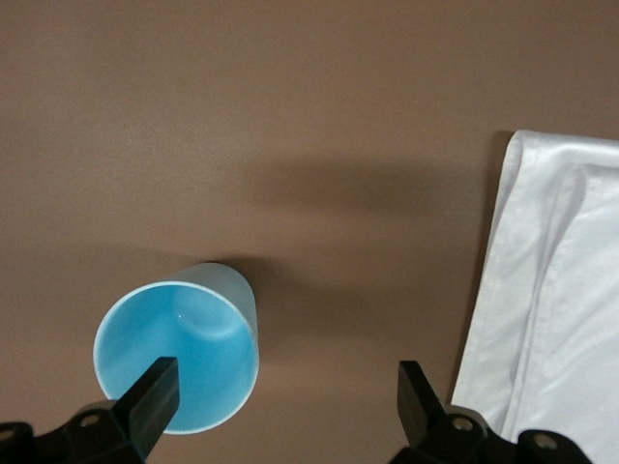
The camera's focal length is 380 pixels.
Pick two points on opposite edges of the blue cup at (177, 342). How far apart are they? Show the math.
Actual size ≈ 8.5 cm
Endpoints: (154, 284), (212, 427)
Size in the image = √((212 - 154)² + (427 - 284)²) = 154 px
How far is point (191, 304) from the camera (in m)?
0.253
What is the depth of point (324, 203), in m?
0.249
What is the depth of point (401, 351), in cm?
26.8
